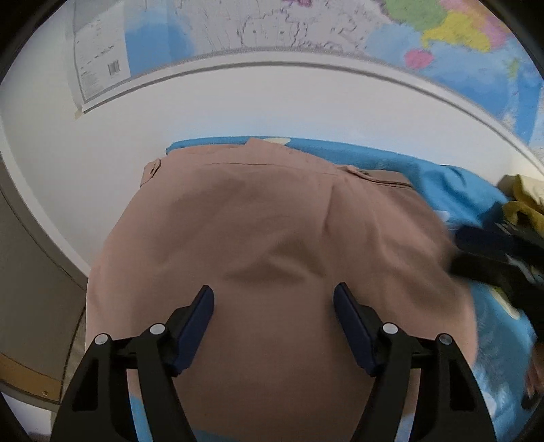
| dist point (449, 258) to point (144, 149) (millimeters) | 410 |
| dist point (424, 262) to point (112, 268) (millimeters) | 254 |
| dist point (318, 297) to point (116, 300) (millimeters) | 150 |
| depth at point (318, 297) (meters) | 0.12 |
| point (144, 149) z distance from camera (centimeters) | 27 |
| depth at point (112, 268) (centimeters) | 14 |
